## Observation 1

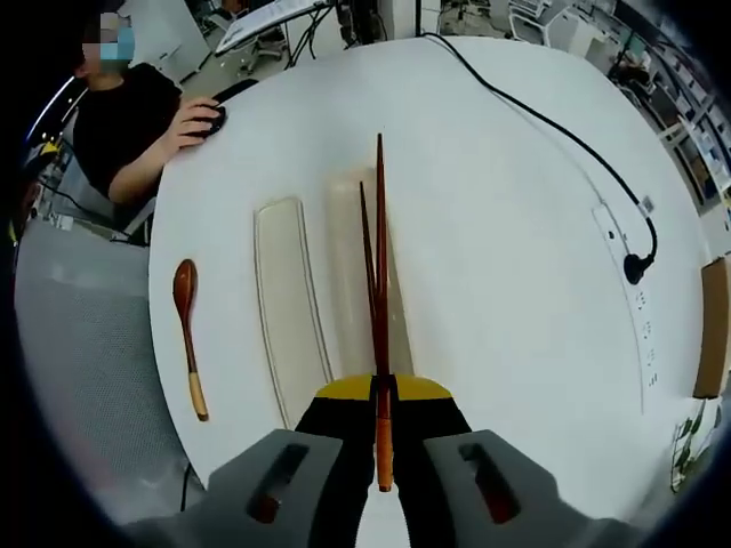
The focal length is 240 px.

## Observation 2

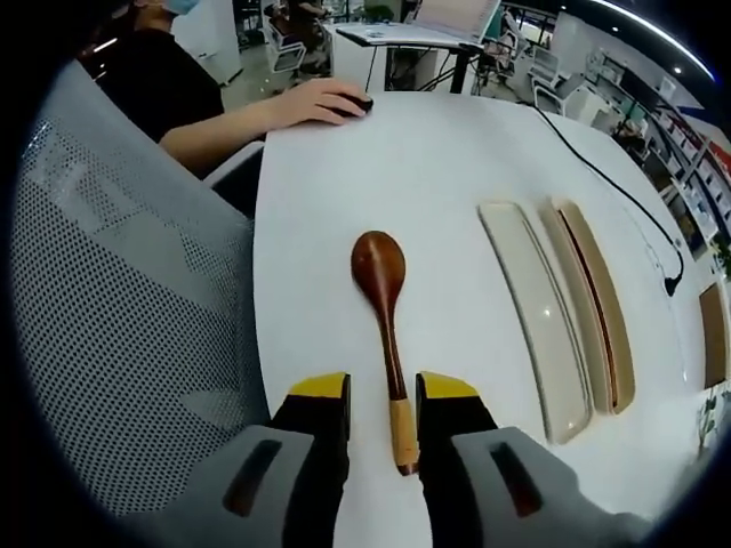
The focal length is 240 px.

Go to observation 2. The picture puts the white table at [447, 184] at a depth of 24 centimeters.
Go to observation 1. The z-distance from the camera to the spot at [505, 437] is 15 centimeters.
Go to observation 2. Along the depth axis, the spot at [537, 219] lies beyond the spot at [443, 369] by 7 centimeters.
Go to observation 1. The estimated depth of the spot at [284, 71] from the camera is 32 centimeters.
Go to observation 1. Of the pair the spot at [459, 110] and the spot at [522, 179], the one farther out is the spot at [459, 110].
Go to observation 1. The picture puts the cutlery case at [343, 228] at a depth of 21 centimeters.
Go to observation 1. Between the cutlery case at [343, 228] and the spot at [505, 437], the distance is 24 centimeters.
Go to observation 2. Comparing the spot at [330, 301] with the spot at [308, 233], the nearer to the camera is the spot at [330, 301].
